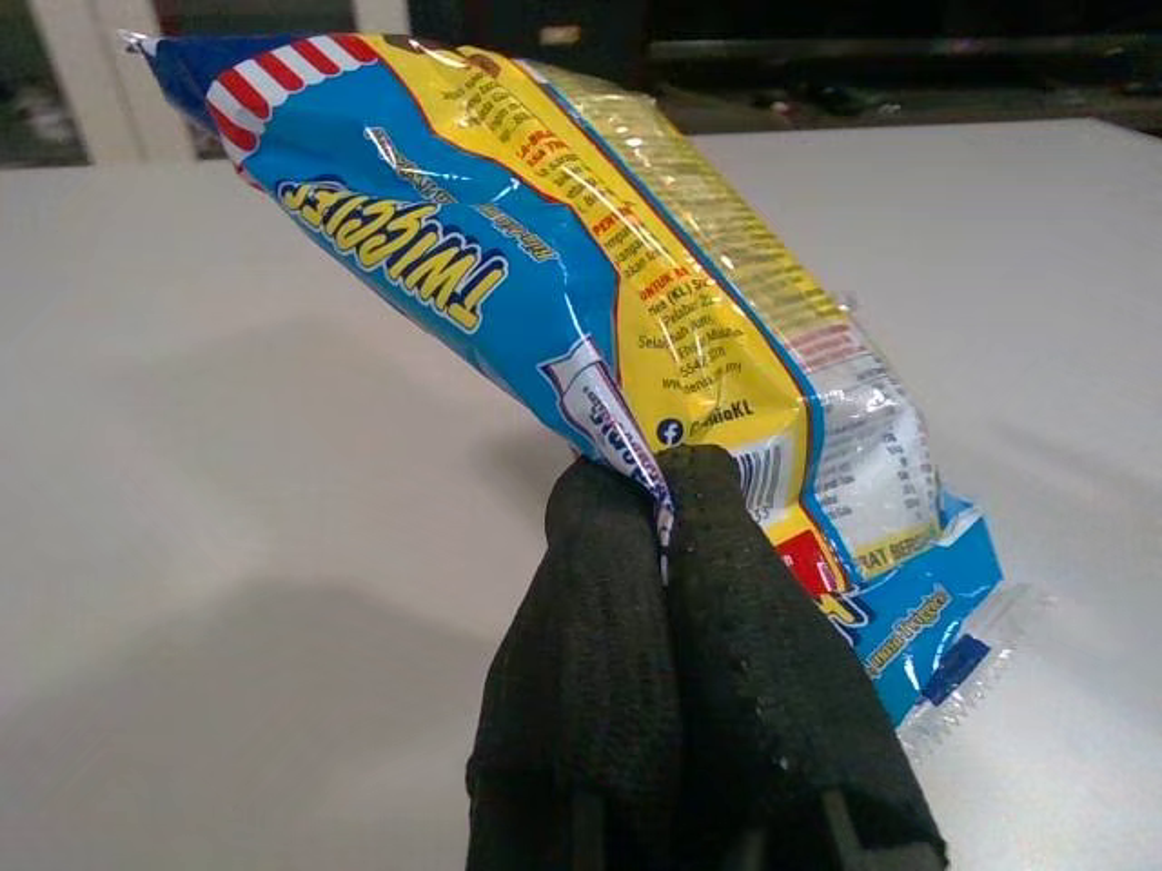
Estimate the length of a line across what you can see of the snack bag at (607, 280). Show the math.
True size ≈ 14.1 cm
Endpoints: (323, 35), (979, 602)
Apparent size = √((979 − 323)² + (602 − 35)²) = 867 px
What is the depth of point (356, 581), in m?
0.216
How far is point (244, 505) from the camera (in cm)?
24.1
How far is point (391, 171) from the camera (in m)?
0.101
